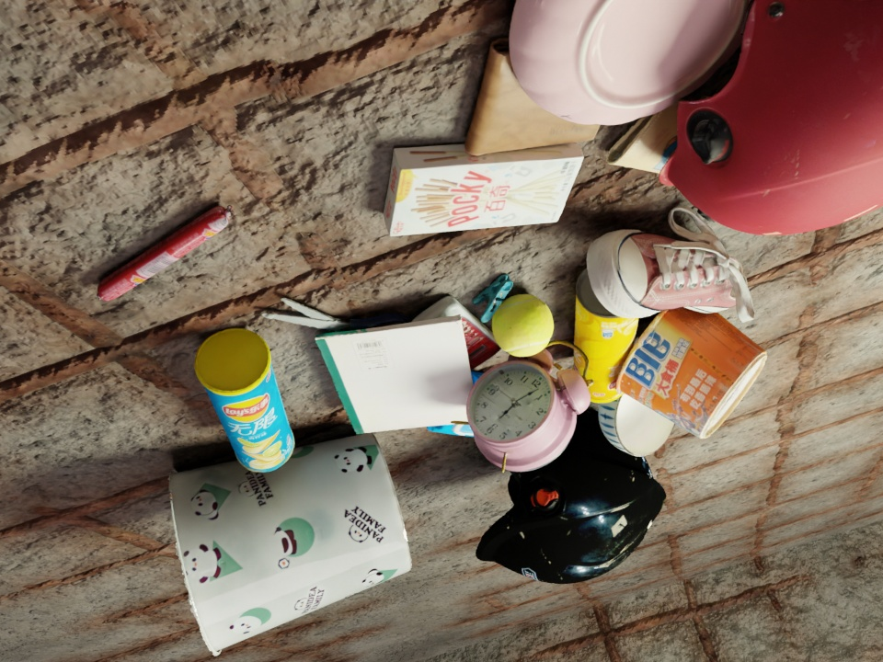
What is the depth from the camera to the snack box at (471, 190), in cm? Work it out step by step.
Edges: (387, 192), (575, 182)
Actual span across the line of sight ≈ 15.7 cm
Span in the image = √((575 - 387)² + (192 - 182)²) = 188 px
Focal length ≈ 840 px
Depth = focal length · actual span / span in the image = 840 · 15.7 / 188 = 70.1 cm
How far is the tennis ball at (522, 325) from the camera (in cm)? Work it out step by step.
Edges: (522, 293), (522, 357)
Actual span across the line of sight ≈ 6.7 cm
Span in the image = 357 - 293 = 64 px
Depth = focal length · actual span / span in the image = 840 · 6.7 / 64 = 87.9 cm
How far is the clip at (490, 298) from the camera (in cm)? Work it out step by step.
Edges: (510, 276), (479, 319)
Actual span across the line of sight ≈ 5.4 cm
Span in the image = √((510 - 479)² + (319 - 276)²) = 53 px
Depth = focal length · actual span / span in the image = 840 · 5.4 / 53 = 85.6 cm
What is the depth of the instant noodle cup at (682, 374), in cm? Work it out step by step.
Edges: (639, 335), (744, 397)
Actual span across the line of sight ≈ 13.8 cm
Span in the image = √((744 - 639)² + (397 - 335)²) = 122 px
Depth = focal length · actual span / span in the image = 840 · 13.8 / 122 = 95.0 cm
